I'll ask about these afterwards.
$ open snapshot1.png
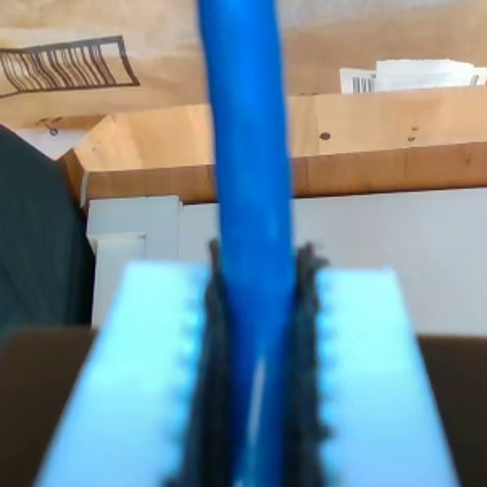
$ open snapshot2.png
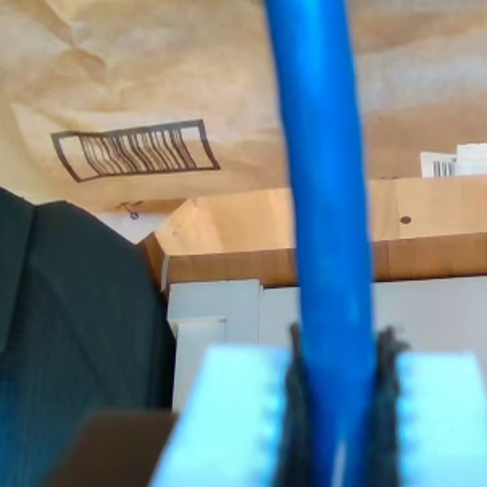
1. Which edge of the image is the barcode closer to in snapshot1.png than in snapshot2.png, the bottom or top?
Top
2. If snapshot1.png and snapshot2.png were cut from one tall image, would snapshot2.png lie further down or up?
Up
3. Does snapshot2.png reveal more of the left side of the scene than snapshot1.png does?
Yes
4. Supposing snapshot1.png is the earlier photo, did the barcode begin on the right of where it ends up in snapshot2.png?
No
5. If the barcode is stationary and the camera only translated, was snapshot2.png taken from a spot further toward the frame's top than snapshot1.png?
Yes
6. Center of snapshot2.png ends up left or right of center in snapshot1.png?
Left
